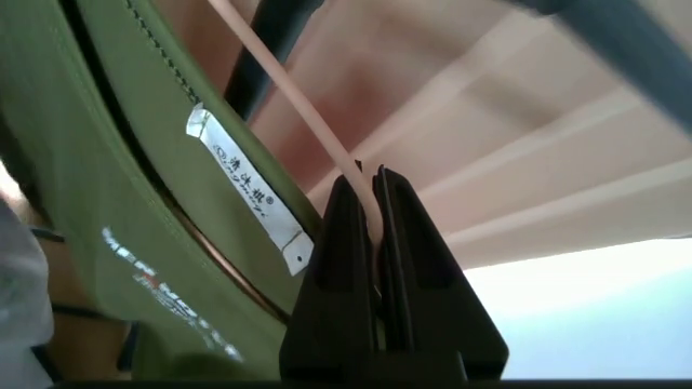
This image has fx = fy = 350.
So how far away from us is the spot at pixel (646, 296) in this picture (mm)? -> It's about 681 millimetres away.
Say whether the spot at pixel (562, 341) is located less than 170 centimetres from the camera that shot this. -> Yes.
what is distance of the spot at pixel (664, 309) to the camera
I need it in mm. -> About 654 millimetres.
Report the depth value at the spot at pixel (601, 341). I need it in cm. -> Close to 72.0 centimetres.
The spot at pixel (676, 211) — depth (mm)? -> The spot at pixel (676, 211) sits about 595 millimetres away.
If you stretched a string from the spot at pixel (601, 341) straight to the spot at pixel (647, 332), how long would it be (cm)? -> The distance is about 8.3 centimetres.
